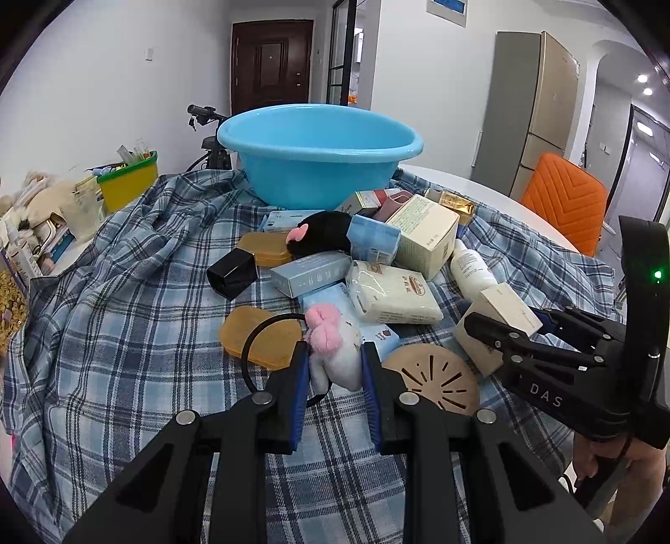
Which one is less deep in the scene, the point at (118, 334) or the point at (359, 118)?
the point at (118, 334)

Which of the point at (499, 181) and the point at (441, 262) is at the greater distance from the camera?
the point at (499, 181)

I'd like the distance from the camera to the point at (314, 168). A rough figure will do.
roughly 26 cm

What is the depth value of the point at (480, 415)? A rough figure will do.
roughly 6 cm

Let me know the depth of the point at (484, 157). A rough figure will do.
roughly 157 cm

